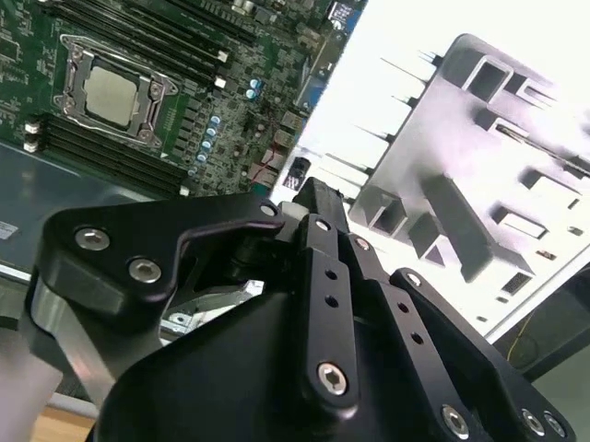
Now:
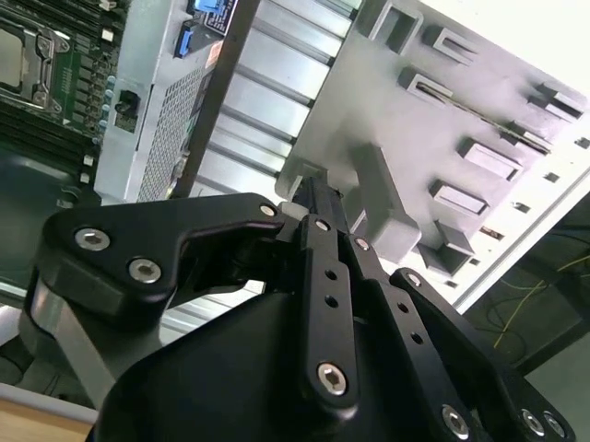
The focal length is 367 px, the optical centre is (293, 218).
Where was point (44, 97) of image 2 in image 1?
[148, 134]
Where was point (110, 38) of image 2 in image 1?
[222, 85]
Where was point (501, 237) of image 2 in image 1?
[554, 257]
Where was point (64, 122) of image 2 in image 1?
[162, 155]
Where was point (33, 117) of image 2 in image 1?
[134, 151]
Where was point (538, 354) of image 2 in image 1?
[551, 357]
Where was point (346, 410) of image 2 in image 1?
on the gripper
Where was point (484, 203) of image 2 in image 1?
[544, 229]
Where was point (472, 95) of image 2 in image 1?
[542, 133]
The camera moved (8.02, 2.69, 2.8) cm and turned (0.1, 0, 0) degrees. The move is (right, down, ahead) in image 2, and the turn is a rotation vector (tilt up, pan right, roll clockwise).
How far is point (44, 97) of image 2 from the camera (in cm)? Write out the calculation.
In image 1: (148, 134)
Lens distortion: small
With the camera's turn undone = (148, 134) rotated by (-0.1, 0, 0) degrees = (148, 135)
Parallax in x = 148 - 44 = 104 px
Pixels from centre = 148 - 293 = -145 px
Depth = (focal length * move right - pixels from centre * move ahead) / parallax = (367 * 8.02 - (-145) * 2.8) / 104 = (2943.34 - (-406)) / 104 = 3349.34 / 104 = 32.2 cm
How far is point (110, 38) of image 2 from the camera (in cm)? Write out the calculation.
In image 1: (222, 85)
Lens distortion: small
With the camera's turn undone = (222, 85) rotated by (-0.1, 0, 0) degrees = (222, 86)
Parallax in x = 222 - 110 = 112 px
Pixels from centre = 222 - 293 = -71 px
Depth = (focal length * move right - pixels from centre * move ahead) / parallax = (367 * 8.02 - (-71) * 2.8) / 112 = (2943.34 - (-198.8)) / 112 = 3142.14 / 112 = 28.1 cm
